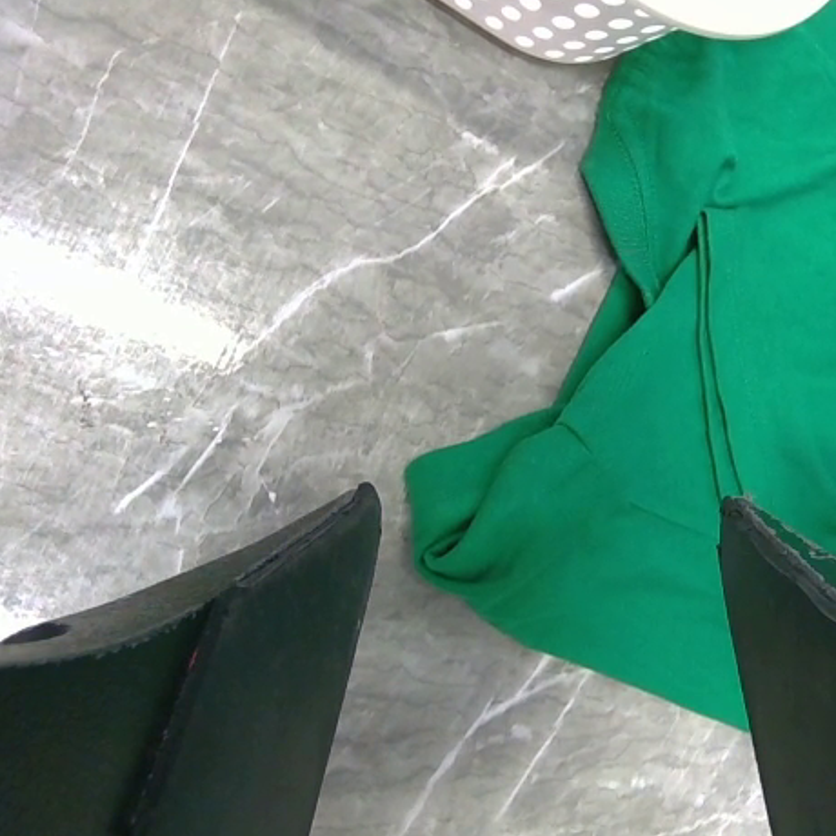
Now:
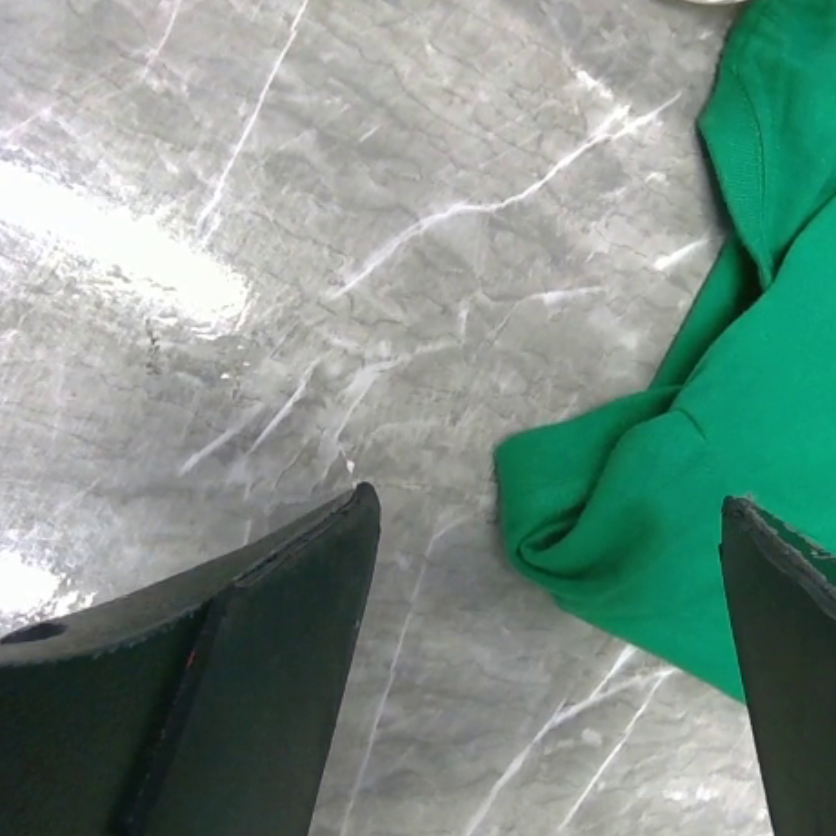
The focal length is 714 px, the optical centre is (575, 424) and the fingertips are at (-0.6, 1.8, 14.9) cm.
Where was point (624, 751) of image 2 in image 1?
[555, 744]
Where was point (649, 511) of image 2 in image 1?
[534, 517]
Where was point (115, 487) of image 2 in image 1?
[57, 528]
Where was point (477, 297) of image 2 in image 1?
[381, 339]
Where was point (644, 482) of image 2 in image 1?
[527, 491]
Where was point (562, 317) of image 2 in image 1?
[463, 350]
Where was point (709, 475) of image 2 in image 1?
[596, 481]
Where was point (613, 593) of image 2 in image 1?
[507, 594]
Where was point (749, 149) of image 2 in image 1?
[628, 187]
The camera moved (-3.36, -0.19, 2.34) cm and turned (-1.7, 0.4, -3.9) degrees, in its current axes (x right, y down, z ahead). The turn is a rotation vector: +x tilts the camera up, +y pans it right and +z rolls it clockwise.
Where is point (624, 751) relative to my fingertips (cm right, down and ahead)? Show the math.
Match in image 1: (555, 744)
Lens distortion: small
Without the rotation = (555, 744) rotated by (1.7, -0.4, 3.9) degrees = (530, 717)
Parallax in x = 530 - 624 = -94 px
Pixels from centre = 530 - 575 = -45 px
Depth = (focal length * move right - pixels from centre * move ahead) / parallax = (714 * (-3.36) - (-45) * 2.34) / (-94) = (-2399.04 - (-105.3)) / (-94) = -2293.74 / (-94) = 24.4 cm
Right of the camera = (x - centre x) * depth / focal length = (624 - 575) * 24.4 / 714 = 1.7 cm
Down from the camera = (y - centre y) * depth / focal length = (751 - 424) * 24.4 / 714 = 11.2 cm
Offset = (right, down, depth) - fingertips = (1.7, 11.2, 24.4) - (-0.6, 1.8, 14.9) = (2.3, 9.4, 9.5) cm
Between the fingers? no
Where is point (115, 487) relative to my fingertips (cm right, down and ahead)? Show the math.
Match in image 1: (57, 528)
Lens distortion: small
Without the rotation = (57, 528) rotated by (1.7, -0.4, 3.9) degrees = (46, 471)
Parallax in x = 46 - 115 = -69 px
Pixels from centre = 46 - 575 = -529 px
Depth = (focal length * move right - pixels from centre * move ahead) / parallax = (714 * (-3.36) - (-529) * 2.34) / (-69) = (-2399.04 - (-1237.86)) / (-69) = -1161.18 / (-69) = 16.8 cm
Right of the camera ~ -11.0 cm
Down from the camera ~ 1.5 cm
Offset = (right, down, depth) - fingertips = (-11.0, 1.5, 16.8) - (-0.6, 1.8, 14.9) = (-10.4, -0.3, 1.9) cm
Between the fingers? no
